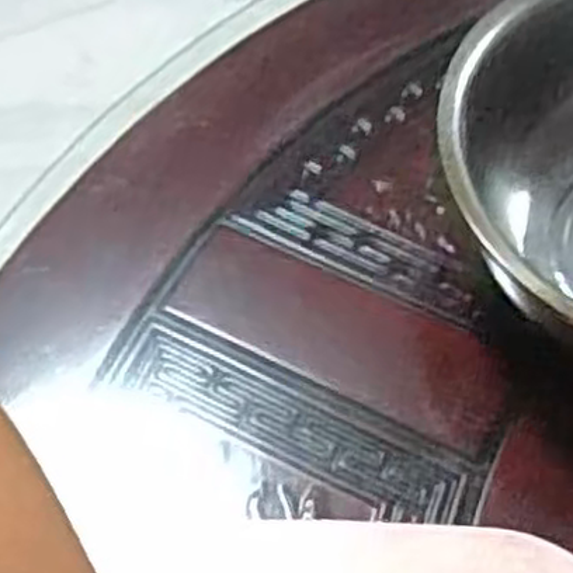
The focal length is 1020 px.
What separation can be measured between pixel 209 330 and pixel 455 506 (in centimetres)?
17.4

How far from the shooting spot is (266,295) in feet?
2.042

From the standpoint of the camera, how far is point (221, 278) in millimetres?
627

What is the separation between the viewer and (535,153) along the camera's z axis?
623mm

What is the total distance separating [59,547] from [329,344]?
1.104 ft

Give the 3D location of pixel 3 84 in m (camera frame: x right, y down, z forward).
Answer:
(-0.483, -0.339, 1.875)

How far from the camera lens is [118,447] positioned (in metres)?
0.554

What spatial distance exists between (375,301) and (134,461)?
0.172 meters

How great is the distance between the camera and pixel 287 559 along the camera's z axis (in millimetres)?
478

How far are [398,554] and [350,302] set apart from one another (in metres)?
0.190

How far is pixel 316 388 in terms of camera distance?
0.570 metres

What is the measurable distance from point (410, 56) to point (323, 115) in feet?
0.257

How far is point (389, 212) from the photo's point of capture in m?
0.637

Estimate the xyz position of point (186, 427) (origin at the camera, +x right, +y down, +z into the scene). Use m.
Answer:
(-0.055, 0.077, 0.558)

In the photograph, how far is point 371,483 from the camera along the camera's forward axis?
530mm

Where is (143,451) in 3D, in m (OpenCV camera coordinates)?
(-0.076, 0.089, 0.550)

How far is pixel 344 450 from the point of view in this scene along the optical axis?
54.5cm
